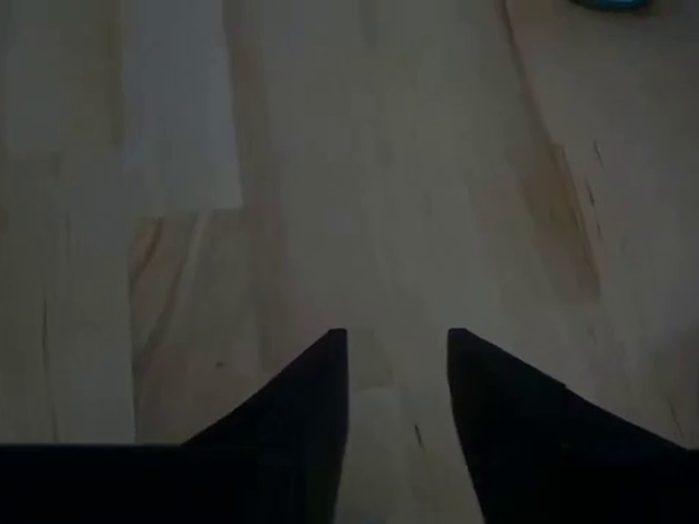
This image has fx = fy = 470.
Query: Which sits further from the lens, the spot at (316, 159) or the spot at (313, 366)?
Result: The spot at (316, 159).
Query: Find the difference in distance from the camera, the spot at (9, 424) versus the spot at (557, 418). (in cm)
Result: 9.5 centimeters.
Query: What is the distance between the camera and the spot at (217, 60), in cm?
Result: 21.2 centimeters.
